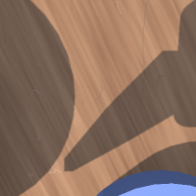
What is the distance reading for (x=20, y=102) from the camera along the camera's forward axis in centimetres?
18.2

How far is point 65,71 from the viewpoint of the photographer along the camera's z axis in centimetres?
18.1

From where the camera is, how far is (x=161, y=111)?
0.182 meters

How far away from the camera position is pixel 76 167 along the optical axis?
18.4 centimetres

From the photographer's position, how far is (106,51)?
0.592ft

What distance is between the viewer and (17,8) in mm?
179

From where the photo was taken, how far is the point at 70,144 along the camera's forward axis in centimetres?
18.4
